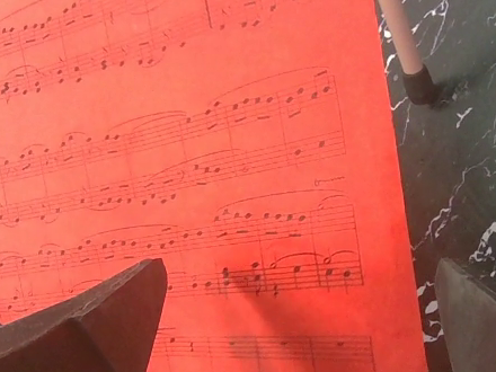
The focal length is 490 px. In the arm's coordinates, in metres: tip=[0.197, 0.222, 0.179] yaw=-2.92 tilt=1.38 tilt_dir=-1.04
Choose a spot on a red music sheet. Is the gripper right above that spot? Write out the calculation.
Red music sheet: at (148, 116)
Spot straight below the gripper: (306, 266)
Error right in the image ≈ -0.027 m
Error up in the image ≈ 0.052 m
Image right, in the arm's axes = (cos(yaw), sin(yaw)) = (cos(-2.92), sin(-2.92)) = (-0.976, -0.220)
Image up, in the arm's axes = (-sin(yaw), cos(yaw)) = (0.220, -0.976)
Move = error right × image right + error up × image up = -0.027 × (-0.976, -0.220) + 0.052 × (0.220, -0.976) = (0.038, -0.045) m
Goal = tip + move = (0.197, 0.222) + (0.038, -0.045) = (0.235, 0.177) m
Length of the move = √(0.038² + (-0.045)²) = 0.059 m
Lined up (within 0.02 m)? 0.059 ≥ 0.02, so no
